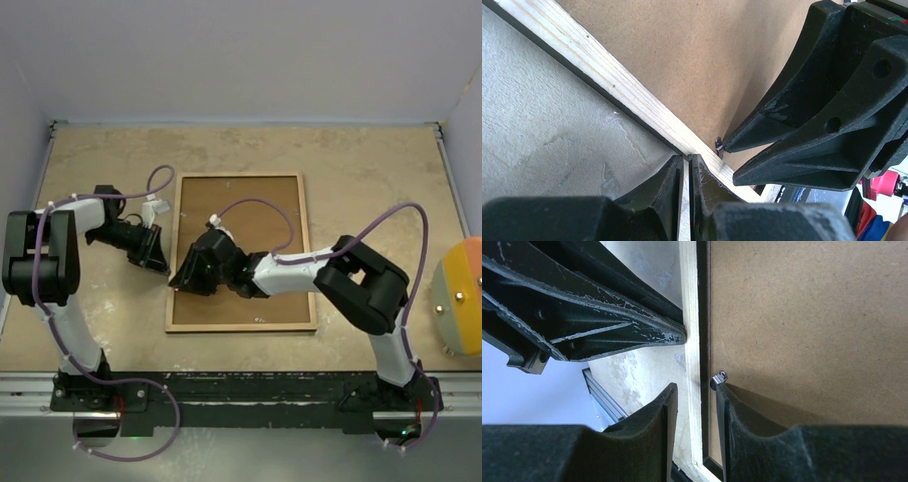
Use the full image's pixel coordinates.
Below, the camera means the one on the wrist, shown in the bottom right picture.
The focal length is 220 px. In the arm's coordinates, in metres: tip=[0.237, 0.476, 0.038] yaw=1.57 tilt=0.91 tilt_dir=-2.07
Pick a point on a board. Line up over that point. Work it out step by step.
Board: pixel (809, 316)
Spot straight below the gripper: (705, 383)
Error right in the image ≈ 0.056 m
Error up in the image ≈ 0.059 m
Image right, in the arm's axes = (cos(yaw), sin(yaw)) = (cos(1.57), sin(1.57)) = (0.001, 1.000)
Image up, in the arm's axes = (-sin(yaw), cos(yaw)) = (-1.000, 0.001)
Move = error right × image right + error up × image up = 0.056 × (0.001, 1.000) + 0.059 × (-1.000, 0.001) = (-0.059, 0.056) m
New position = tip + move = (0.237, 0.476) + (-0.059, 0.056) = (0.178, 0.532) m
Length of the move = √((-0.059)² + 0.056²) = 0.081 m
Already lined up (within 0.02 m)? 0.081 ≥ 0.02, so no
